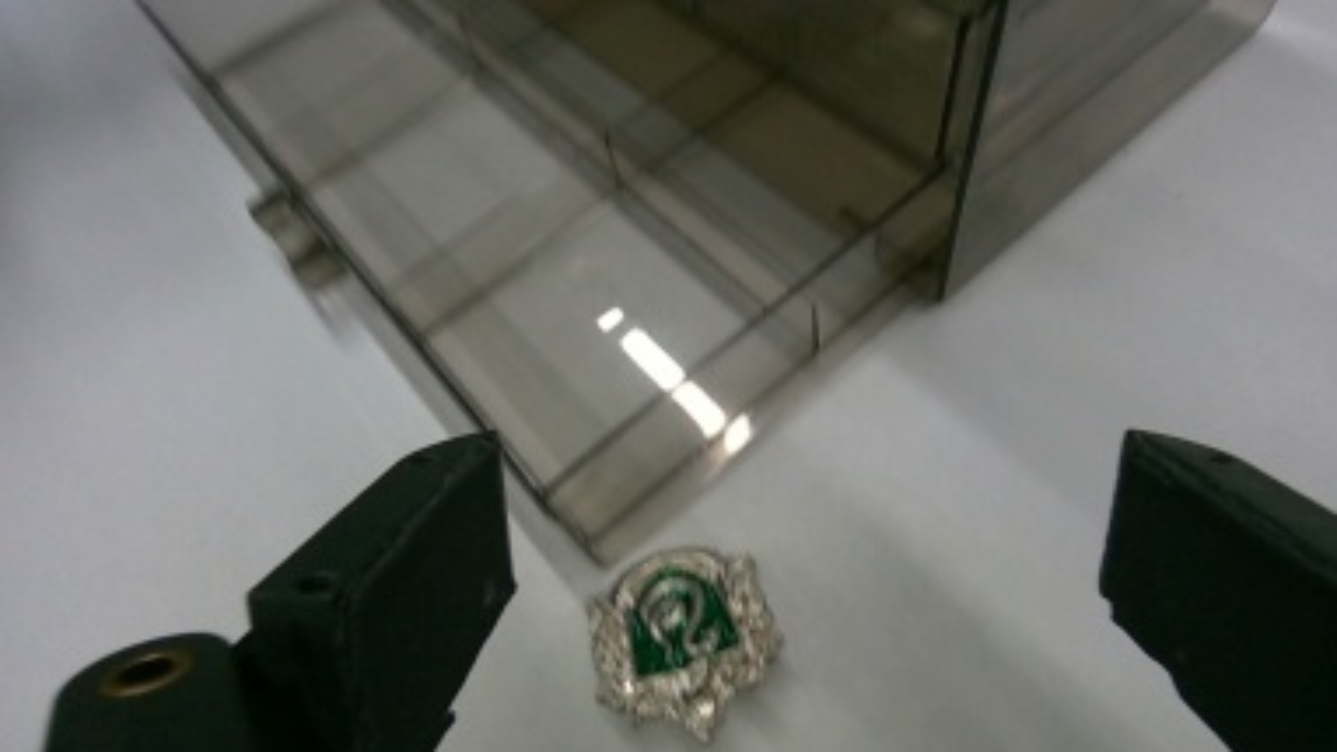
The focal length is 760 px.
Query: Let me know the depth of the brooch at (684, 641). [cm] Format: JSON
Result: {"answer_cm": 13.3}
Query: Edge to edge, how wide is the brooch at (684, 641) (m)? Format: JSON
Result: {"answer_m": 0.034}
